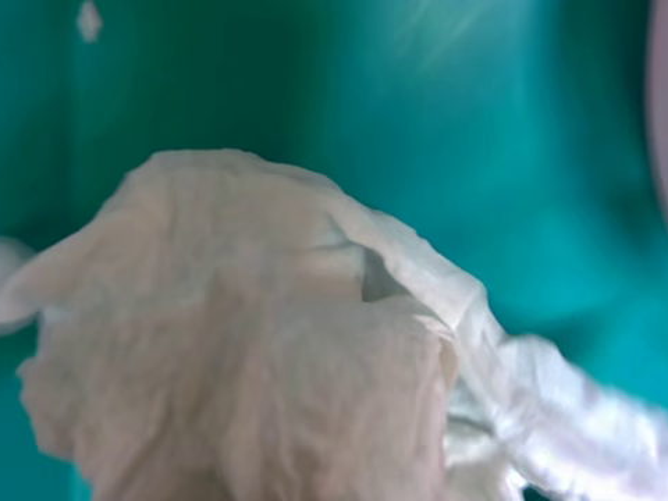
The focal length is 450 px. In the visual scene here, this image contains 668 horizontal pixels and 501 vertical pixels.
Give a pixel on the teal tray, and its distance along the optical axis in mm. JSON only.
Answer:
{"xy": [276, 70], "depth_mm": 72}

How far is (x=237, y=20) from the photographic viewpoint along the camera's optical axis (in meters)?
0.068

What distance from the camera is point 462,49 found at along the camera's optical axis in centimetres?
7.4

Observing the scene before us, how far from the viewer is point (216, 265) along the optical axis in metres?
0.071

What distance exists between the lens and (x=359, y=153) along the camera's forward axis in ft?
0.261

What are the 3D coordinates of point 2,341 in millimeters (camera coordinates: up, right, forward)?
(-17, -61, 79)

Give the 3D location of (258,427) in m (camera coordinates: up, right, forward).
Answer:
(-0.024, -0.010, 0.061)

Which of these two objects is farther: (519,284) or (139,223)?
(519,284)

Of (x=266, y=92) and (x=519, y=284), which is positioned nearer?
(x=266, y=92)

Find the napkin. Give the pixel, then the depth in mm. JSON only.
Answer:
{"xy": [249, 334], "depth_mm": 66}

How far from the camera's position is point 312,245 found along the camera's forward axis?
0.075 metres

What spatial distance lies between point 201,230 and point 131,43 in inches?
1.22

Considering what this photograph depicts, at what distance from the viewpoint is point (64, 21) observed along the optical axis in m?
0.065

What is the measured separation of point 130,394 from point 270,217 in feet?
0.115

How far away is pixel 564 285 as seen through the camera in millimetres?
95

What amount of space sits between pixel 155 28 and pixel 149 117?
0.045 ft

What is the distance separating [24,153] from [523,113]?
8.5cm

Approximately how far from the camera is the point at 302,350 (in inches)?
2.50
